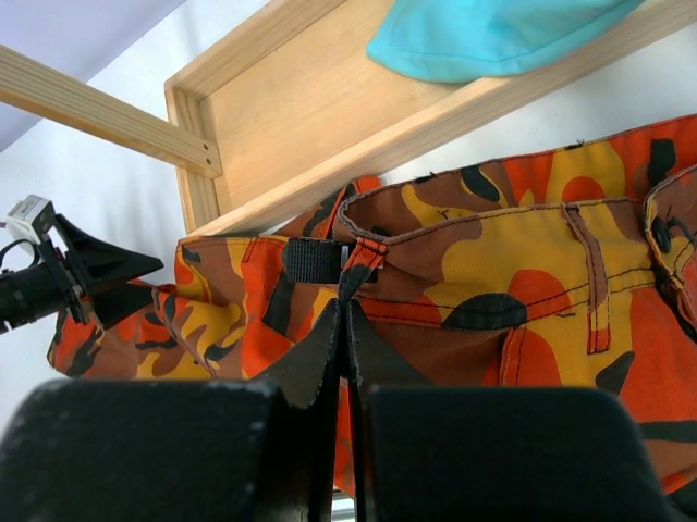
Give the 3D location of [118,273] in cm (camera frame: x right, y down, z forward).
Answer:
(-25.5, 1.4, 46.6)

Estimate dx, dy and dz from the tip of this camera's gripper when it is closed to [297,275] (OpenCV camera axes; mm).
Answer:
(-16, -12, 5)

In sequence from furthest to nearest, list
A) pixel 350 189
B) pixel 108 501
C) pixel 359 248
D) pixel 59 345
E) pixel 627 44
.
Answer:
pixel 59 345, pixel 350 189, pixel 627 44, pixel 359 248, pixel 108 501

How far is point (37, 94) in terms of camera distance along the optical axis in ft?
1.18

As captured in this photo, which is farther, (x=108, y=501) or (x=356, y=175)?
(x=356, y=175)

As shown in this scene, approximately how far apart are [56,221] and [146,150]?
0.412 feet

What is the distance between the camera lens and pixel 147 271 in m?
0.48

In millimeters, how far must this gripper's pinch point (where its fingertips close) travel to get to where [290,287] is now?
295

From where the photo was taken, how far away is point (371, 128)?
45.5 cm

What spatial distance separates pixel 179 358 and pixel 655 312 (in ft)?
1.62

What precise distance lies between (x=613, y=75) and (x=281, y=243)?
0.34 metres

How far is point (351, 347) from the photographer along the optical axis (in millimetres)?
103

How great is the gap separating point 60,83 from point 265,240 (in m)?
0.23

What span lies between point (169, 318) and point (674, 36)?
0.54 meters

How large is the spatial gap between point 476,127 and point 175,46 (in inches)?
19.26

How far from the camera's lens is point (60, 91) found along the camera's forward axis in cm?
37.8

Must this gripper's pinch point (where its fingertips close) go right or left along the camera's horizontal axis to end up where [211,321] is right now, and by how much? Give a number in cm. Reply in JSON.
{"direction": "left", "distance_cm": 14.5}

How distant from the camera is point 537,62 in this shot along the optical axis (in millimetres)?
316

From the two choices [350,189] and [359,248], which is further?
[350,189]

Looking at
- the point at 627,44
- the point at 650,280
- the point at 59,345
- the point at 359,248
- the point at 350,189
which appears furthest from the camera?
the point at 59,345

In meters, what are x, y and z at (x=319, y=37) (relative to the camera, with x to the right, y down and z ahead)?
(-0.036, -0.265, 0.504)

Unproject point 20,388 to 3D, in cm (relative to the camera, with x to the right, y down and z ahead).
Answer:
(-55.4, 21.6, 70.9)

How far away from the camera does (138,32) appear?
692mm

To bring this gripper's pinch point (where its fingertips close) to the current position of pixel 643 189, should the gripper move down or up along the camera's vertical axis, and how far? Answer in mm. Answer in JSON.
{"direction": "up", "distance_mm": 63}

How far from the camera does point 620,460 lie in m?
0.03

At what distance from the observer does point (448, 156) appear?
418 millimetres
